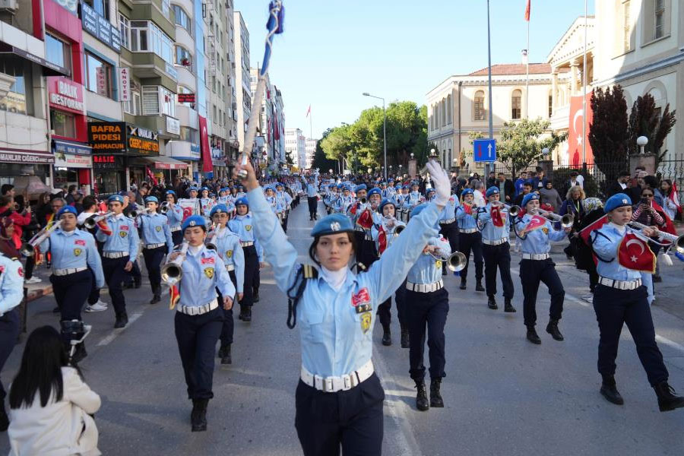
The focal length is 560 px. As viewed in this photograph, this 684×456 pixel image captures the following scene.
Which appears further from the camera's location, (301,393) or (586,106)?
(586,106)

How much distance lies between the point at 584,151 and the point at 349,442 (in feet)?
99.4

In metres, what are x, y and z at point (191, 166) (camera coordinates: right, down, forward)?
(-11.11, -4.58, 41.66)

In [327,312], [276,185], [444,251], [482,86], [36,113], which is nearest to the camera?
[327,312]

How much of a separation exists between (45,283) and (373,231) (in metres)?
7.48

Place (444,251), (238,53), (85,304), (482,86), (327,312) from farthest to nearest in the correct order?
(238,53) → (482,86) → (85,304) → (444,251) → (327,312)

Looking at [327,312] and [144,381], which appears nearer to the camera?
[327,312]

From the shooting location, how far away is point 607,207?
566cm

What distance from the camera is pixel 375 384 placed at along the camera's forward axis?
3.10 metres

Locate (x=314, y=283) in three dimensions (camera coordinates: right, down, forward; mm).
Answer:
(-153, 304, 3102)

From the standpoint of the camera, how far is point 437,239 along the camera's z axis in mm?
6227

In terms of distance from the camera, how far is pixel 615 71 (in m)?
29.6

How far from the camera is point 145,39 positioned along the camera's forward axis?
28.8 m

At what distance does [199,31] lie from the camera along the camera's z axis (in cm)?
4166

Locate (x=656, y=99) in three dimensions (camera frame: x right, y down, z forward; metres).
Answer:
(14.50, -5.91, 25.97)

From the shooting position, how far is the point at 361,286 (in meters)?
3.10

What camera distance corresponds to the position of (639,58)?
2741cm

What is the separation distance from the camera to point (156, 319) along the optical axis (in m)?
8.97

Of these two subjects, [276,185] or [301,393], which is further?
[276,185]

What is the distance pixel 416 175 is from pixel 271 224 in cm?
4723

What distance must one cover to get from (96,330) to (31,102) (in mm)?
12970

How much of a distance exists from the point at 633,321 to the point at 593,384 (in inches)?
36.0

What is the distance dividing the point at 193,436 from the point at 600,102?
22.3 meters
